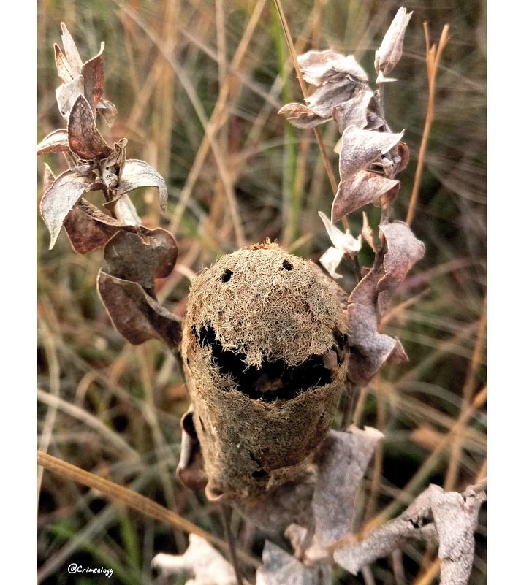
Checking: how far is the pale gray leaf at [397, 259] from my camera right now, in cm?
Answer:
18.2 centimeters
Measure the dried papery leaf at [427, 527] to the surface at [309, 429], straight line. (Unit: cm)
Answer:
3.4 centimeters
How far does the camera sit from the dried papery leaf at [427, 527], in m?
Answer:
0.190 meters
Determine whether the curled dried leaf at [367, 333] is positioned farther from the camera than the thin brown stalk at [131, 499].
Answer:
No
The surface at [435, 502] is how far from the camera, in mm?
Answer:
189 millimeters
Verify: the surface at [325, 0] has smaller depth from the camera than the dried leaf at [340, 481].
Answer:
No
